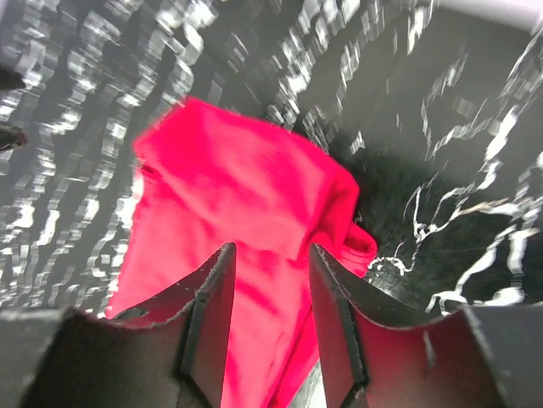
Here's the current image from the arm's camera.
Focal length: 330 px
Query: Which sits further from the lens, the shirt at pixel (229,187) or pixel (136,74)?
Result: Pixel (136,74) is deeper.
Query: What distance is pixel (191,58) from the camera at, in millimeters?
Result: Close to 355 mm.
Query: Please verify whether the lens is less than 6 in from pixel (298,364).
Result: no
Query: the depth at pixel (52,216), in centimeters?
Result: Roughly 43.2 cm from the viewpoint.
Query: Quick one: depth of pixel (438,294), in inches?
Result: About 9.9 in.
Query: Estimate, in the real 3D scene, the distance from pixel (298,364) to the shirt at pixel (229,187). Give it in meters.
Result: Roughly 0.154 m.
